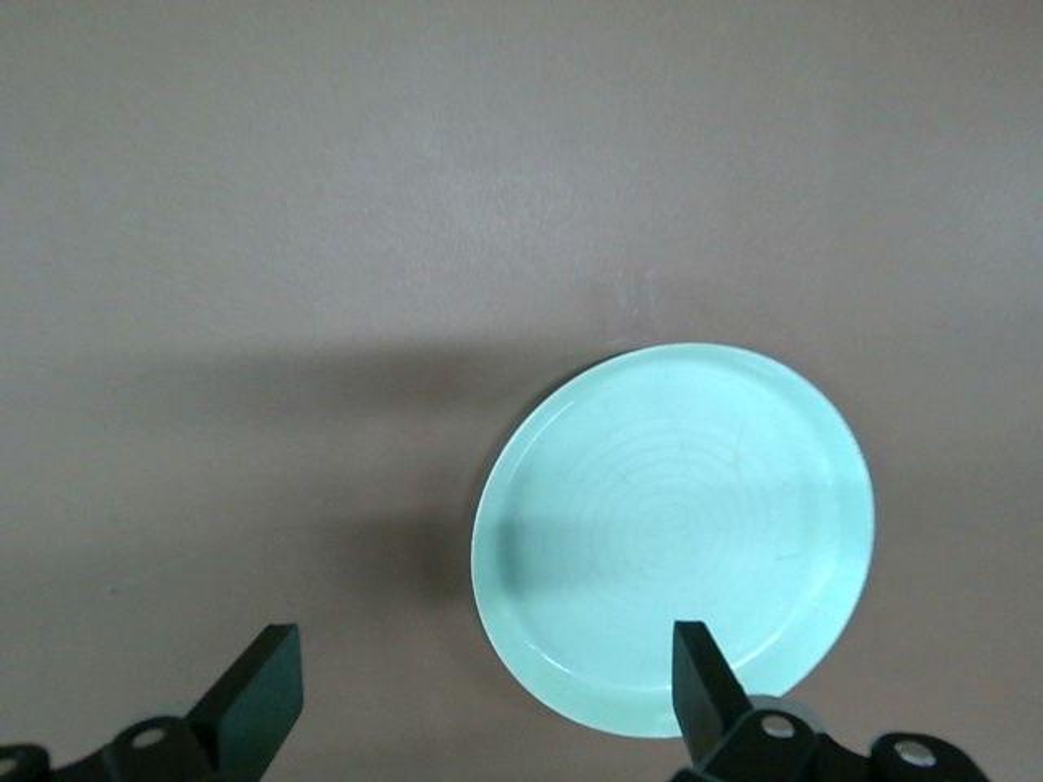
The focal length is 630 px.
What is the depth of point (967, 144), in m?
0.28
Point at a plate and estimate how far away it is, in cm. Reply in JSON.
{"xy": [686, 481], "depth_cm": 28.8}
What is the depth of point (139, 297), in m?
0.25
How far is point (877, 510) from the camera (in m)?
0.31
